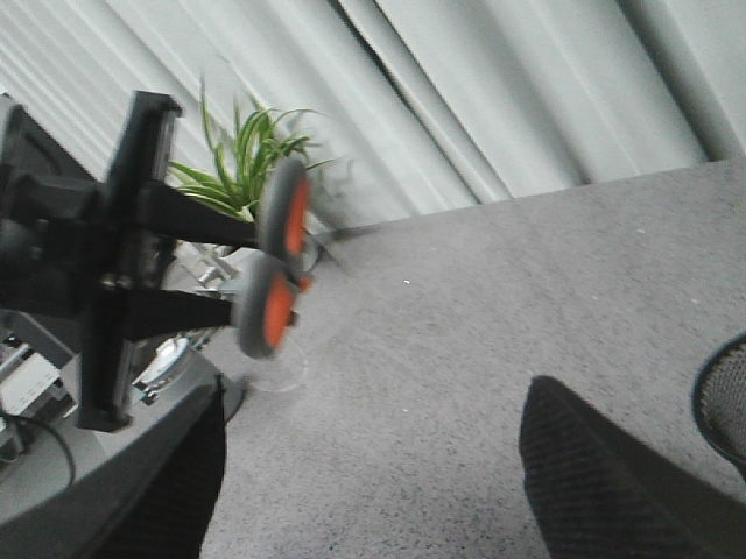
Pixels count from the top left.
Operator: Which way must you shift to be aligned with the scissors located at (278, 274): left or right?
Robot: left
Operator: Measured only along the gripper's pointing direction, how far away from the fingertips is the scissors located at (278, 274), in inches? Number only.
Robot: 5.0
